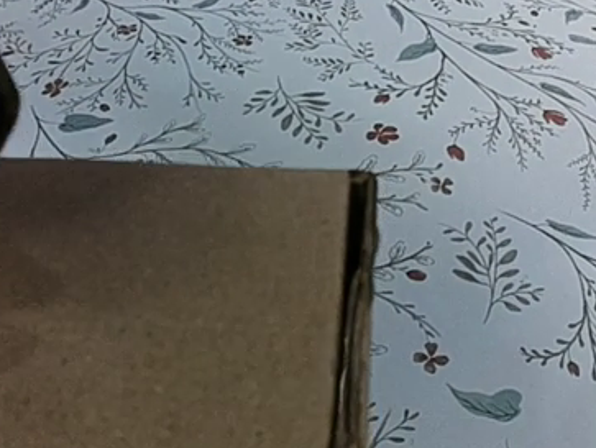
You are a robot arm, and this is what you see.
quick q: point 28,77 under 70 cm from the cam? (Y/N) Y
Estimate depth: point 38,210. 7.2 cm
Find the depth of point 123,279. 6.4 cm
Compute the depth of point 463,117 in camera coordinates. 29.7 cm
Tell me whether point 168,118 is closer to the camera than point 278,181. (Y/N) N
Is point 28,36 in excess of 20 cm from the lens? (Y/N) Y
